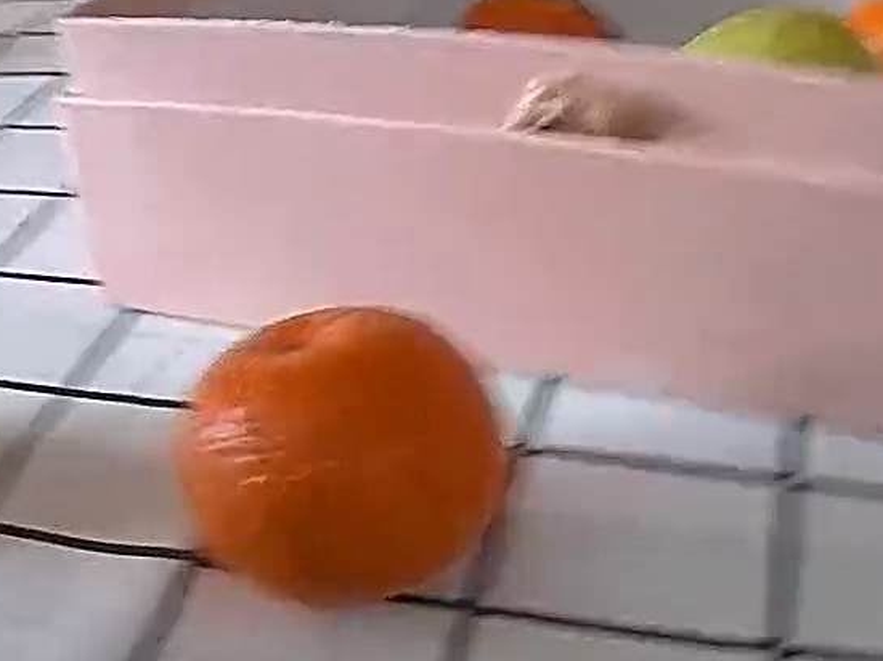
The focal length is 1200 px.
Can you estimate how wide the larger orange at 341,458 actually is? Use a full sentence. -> To grasp the larger orange at 341,458, the gripper must open about 45 millimetres.
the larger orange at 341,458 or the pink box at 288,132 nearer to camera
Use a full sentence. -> In the comparison between the larger orange at 341,458 and the pink box at 288,132, the closer to the camera is the larger orange.
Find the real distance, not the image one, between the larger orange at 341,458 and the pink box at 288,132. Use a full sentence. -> The Euclidean distance from the larger orange at 341,458 to the pink box at 288,132 measures 80 millimetres.
